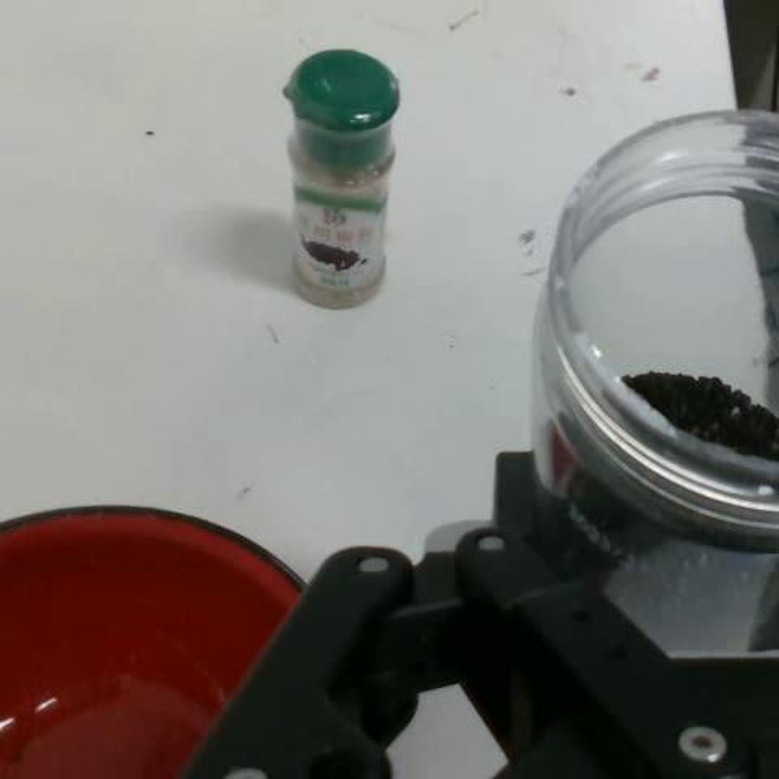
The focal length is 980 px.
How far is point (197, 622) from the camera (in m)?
0.298
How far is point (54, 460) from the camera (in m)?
0.356
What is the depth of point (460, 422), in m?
0.387
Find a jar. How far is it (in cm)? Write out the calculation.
Location: (344, 96)
Opposite edges: (294, 179), (387, 179)
Apparent span = 387 - 294 = 93 px
True span: about 3.3 cm
Distance from the camera = focal length * true span / apparent span = 980 * 3.3 / 93 = 34.8 cm
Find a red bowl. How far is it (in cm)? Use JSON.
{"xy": [138, 612], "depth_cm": 29.9}
